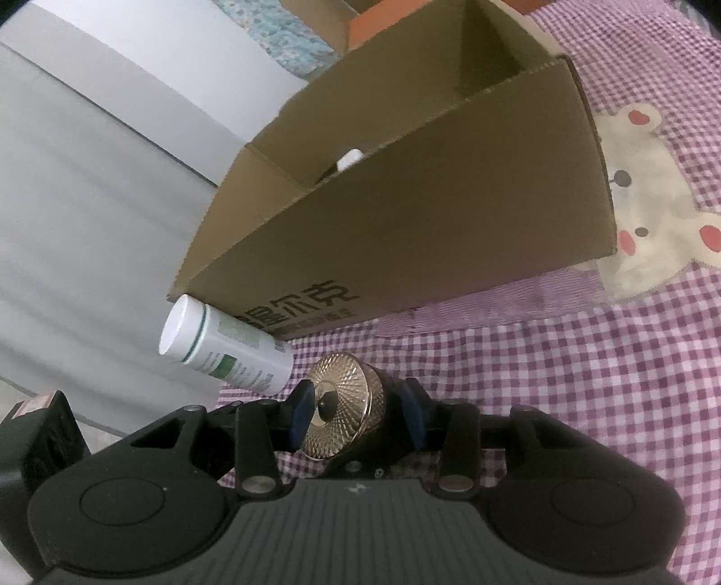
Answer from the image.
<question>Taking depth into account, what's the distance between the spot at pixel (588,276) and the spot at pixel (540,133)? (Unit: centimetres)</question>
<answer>About 8.7 centimetres.</answer>
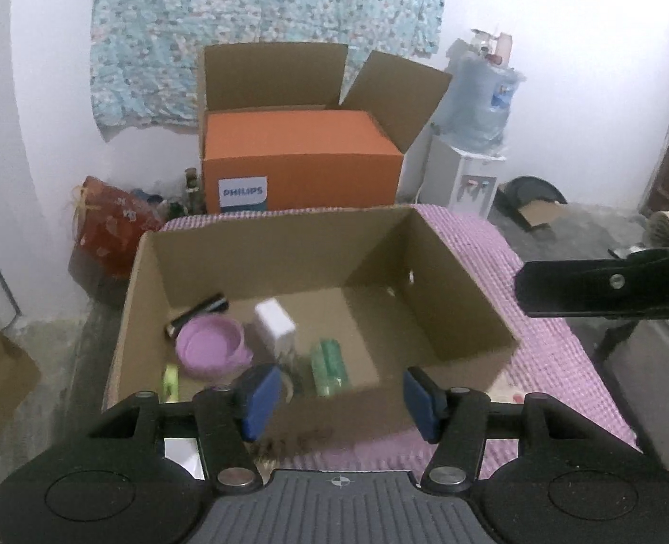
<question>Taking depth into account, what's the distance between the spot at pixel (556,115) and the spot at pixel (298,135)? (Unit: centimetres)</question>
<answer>About 160.5 centimetres.</answer>
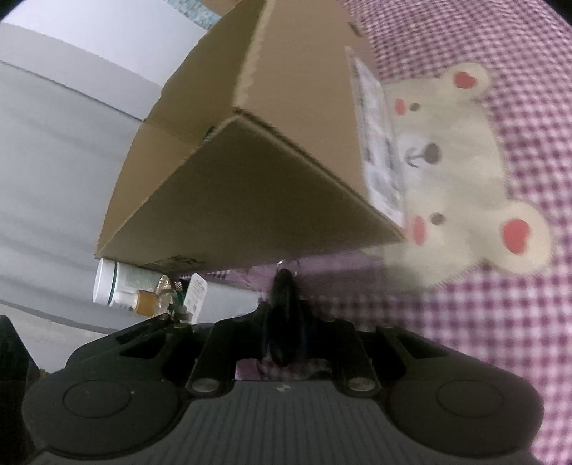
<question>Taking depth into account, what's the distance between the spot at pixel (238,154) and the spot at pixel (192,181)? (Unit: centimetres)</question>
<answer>About 2.4 centimetres.</answer>
